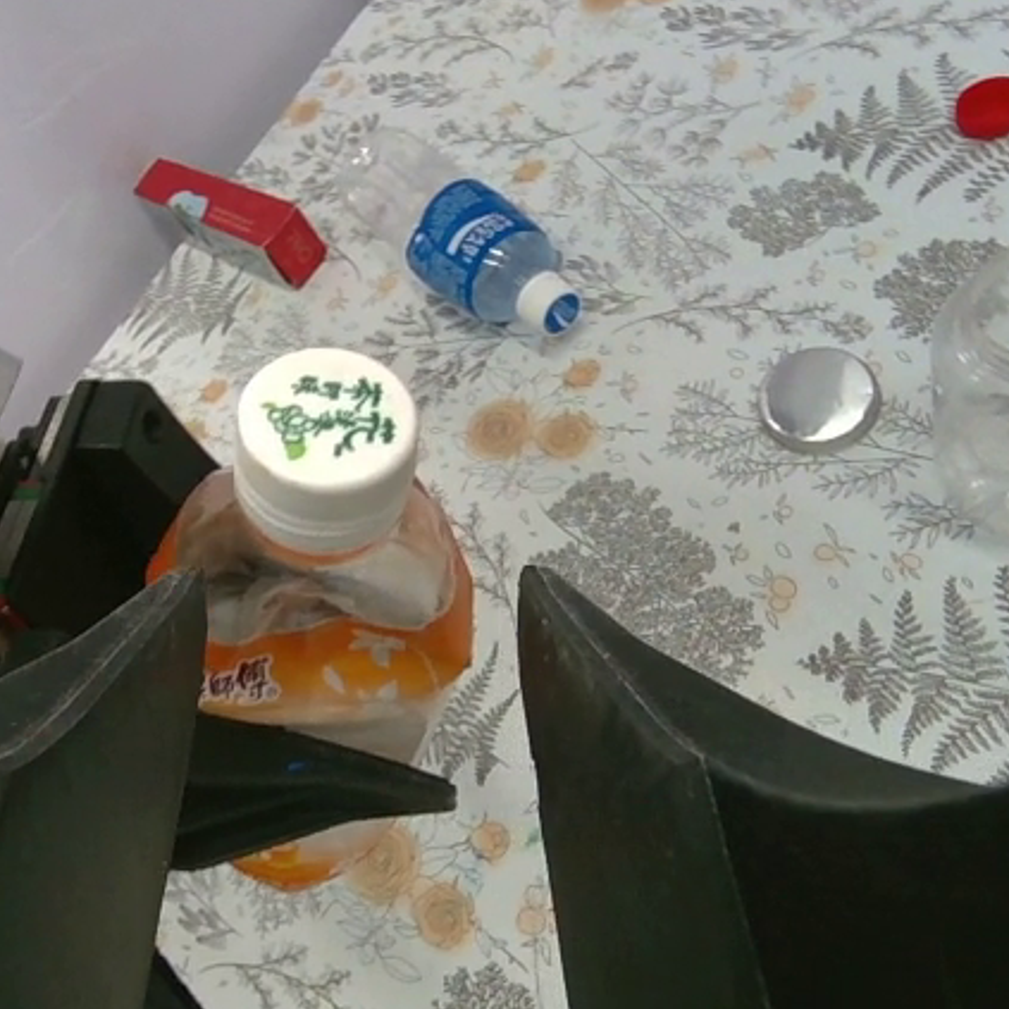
- width of the red box? Give it in inches.
- 2.3 inches.
- Tell me how far into the scene the blue-labelled bottle sits, measured from the camera. Give it in inches.
- 20.7 inches.
- Quick check: width of the white cap @ <327, 423>? Give it in inches.
- 1.1 inches.
- Which object has the greater depth, the white cap @ <327, 423> or the red box?
- The red box.
- What distance is the silver cap @ <821, 394> from the camera at? Give it in inches.
- 17.4 inches.
